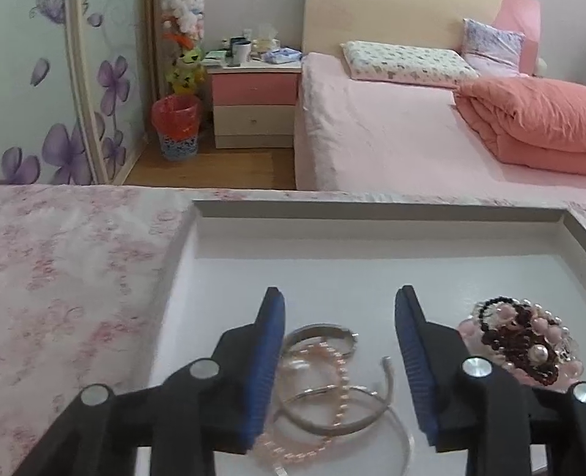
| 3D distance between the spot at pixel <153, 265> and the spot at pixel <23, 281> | 11.9 cm |
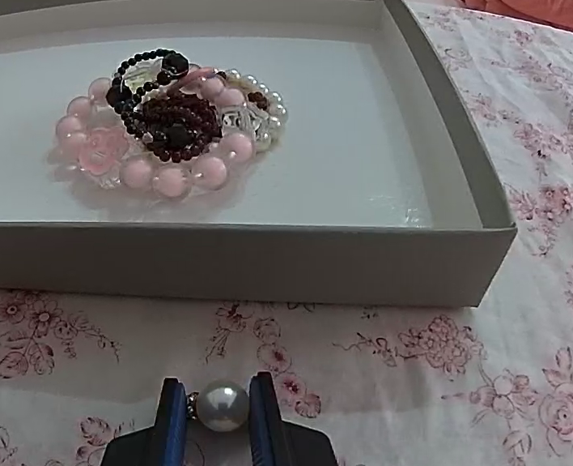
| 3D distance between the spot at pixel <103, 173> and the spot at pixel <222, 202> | 4.5 cm |
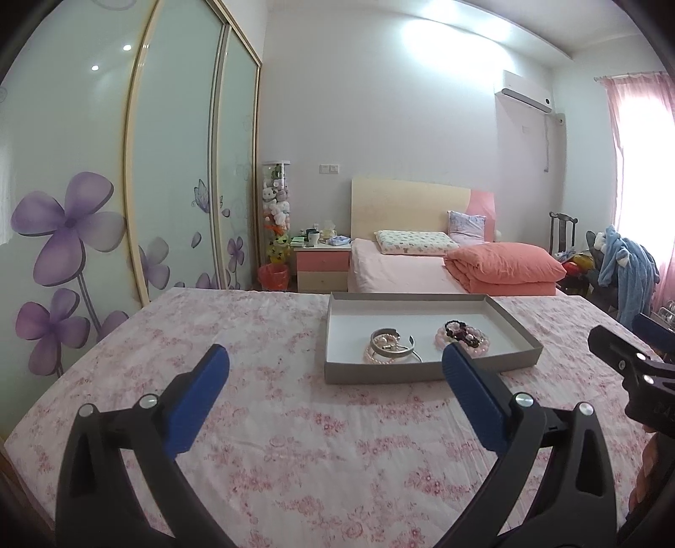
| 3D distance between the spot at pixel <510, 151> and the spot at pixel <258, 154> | 267.2 cm |
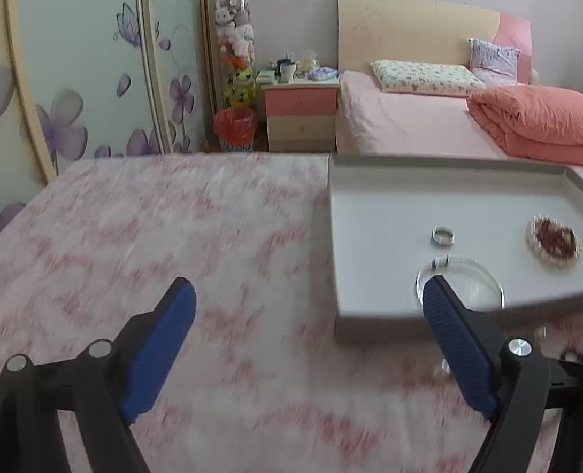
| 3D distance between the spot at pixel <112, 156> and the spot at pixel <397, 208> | 115.1 cm |
